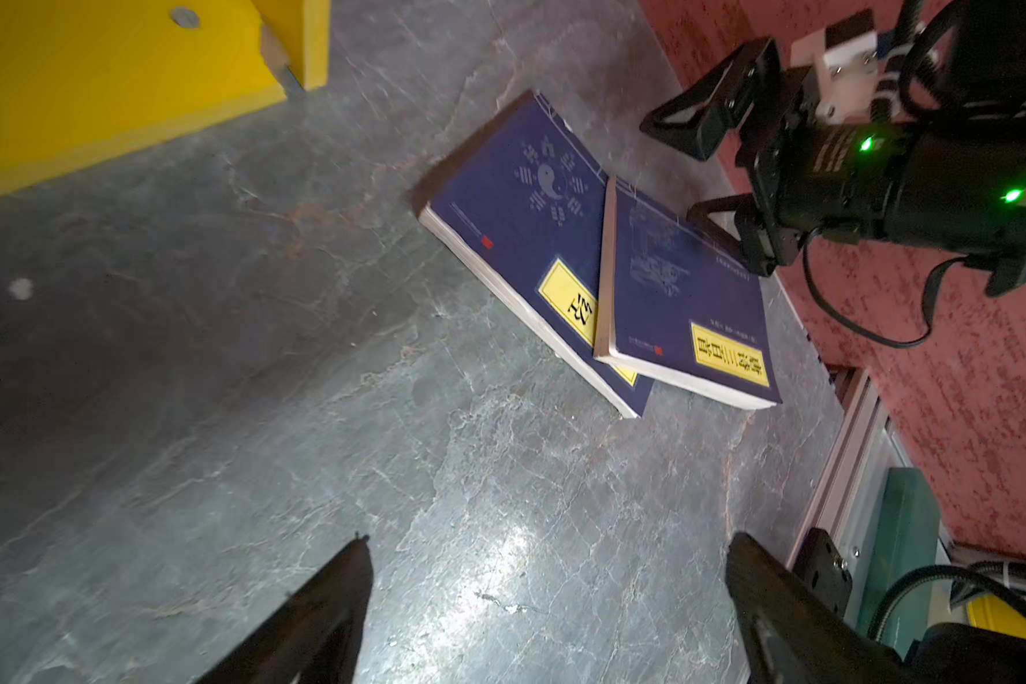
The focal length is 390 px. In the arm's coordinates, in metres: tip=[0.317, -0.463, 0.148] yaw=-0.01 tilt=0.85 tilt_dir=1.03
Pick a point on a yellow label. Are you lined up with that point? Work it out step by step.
Yellow label: at (725, 355)
Where the gripper would land if lowered straight down: (421, 495)
Offset right in the image ~ 0.219 m
Offset up in the image ~ 0.084 m
Image right, in the arm's axes = (cos(yaw), sin(yaw)) = (cos(-0.01), sin(-0.01)) = (1.000, -0.010)
Image up, in the arm's axes = (-sin(yaw), cos(yaw)) = (0.010, 1.000)
Move = offset right * image right + offset up * image up = 0.219 * (1.000, -0.010) + 0.084 * (0.010, 1.000) = (0.220, 0.082) m
New position = tip + move = (0.317, -0.463) + (0.220, 0.082) = (0.537, -0.381) m
Distance to move = sqrt(0.220**2 + 0.082**2) = 0.235 m
Lined up (within 0.02 m)? 0.235 >= 0.02, so no
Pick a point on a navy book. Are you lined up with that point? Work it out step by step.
Navy book: at (517, 211)
Where the gripper would land if lowered straight down: (421, 495)
Offset right in the image ~ 0.043 m
Offset up in the image ~ 0.155 m
Image right, in the arm's axes = (cos(yaw), sin(yaw)) = (cos(-0.01), sin(-0.01)) = (1.000, -0.010)
Image up, in the arm's axes = (-sin(yaw), cos(yaw)) = (0.010, 1.000)
Move = offset right * image right + offset up * image up = 0.043 * (1.000, -0.010) + 0.155 * (0.010, 1.000) = (0.045, 0.155) m
New position = tip + move = (0.317, -0.463) + (0.045, 0.155) = (0.362, -0.308) m
Distance to move = sqrt(0.045**2 + 0.155**2) = 0.161 m
Lined up (within 0.02 m)? 0.161 >= 0.02, so no
